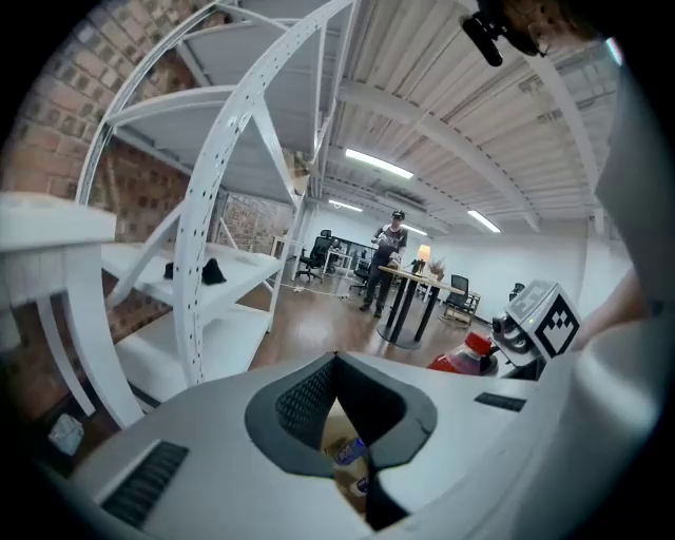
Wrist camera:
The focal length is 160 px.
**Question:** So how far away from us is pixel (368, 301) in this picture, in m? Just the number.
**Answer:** 2.439

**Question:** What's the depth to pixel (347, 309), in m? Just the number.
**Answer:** 2.243

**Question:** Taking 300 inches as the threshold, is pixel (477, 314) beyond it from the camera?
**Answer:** No

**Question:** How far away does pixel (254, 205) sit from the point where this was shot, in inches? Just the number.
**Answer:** 64.6

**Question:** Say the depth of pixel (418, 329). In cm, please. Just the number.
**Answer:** 172.9

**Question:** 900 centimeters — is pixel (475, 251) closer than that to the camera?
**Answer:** Yes

